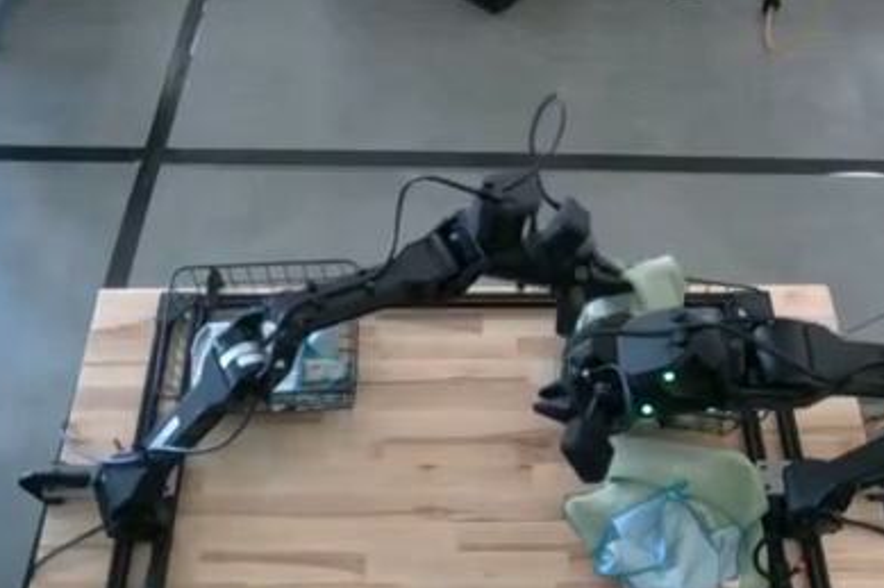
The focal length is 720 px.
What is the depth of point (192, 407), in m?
0.850
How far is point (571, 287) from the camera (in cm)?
81.9
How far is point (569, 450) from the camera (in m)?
0.661
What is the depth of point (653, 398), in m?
0.668
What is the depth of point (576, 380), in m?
0.748
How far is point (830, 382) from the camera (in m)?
0.589
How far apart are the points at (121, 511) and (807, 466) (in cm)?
86.0
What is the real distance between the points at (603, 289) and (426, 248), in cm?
22.2
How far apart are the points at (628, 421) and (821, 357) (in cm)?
18.2
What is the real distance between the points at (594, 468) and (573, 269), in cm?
28.3
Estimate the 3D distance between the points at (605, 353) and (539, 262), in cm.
22.6
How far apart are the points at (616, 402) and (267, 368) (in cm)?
37.2
